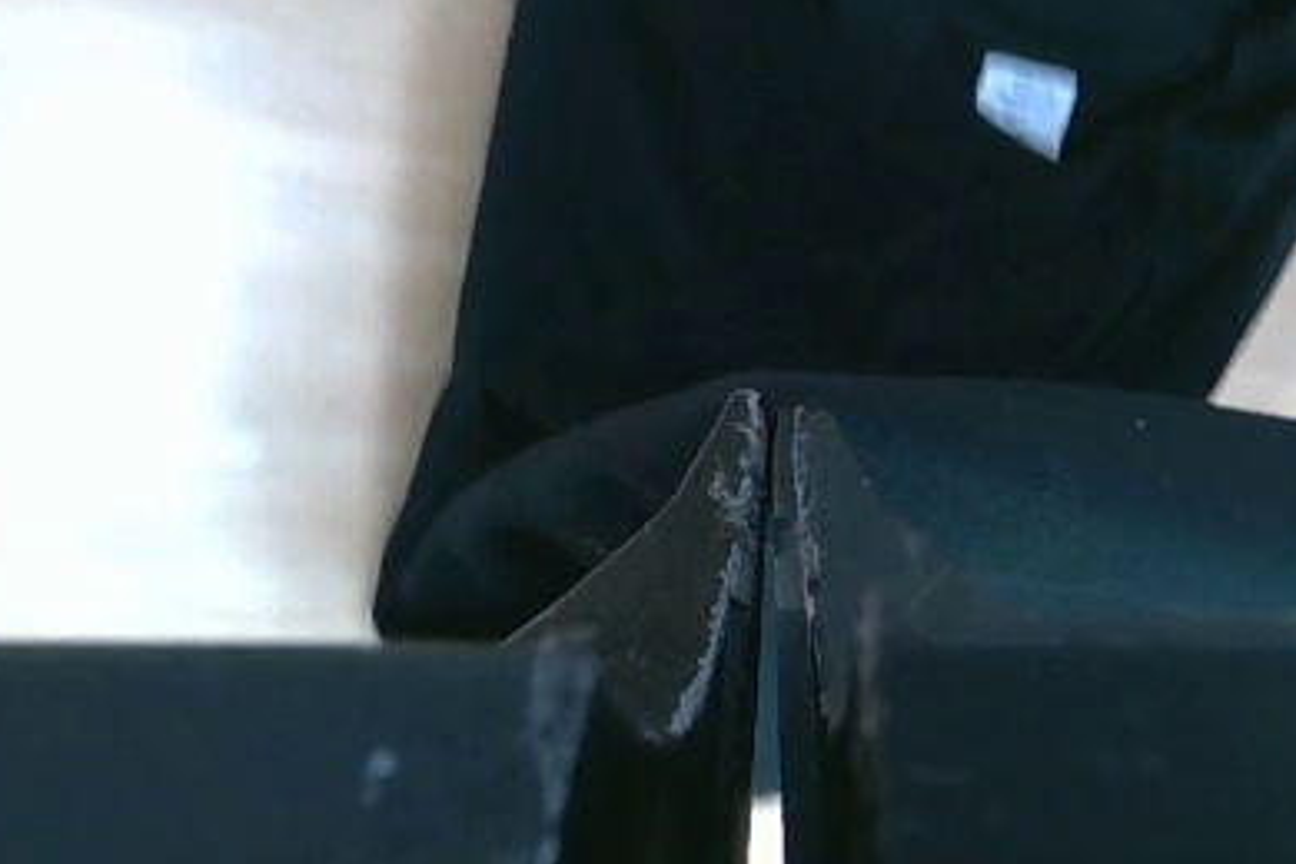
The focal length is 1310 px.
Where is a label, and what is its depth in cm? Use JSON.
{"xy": [1021, 98], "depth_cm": 33.6}
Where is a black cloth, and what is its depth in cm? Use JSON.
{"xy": [749, 171], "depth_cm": 30.7}
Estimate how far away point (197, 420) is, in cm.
27.1
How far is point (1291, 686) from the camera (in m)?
0.033
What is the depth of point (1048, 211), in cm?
35.4
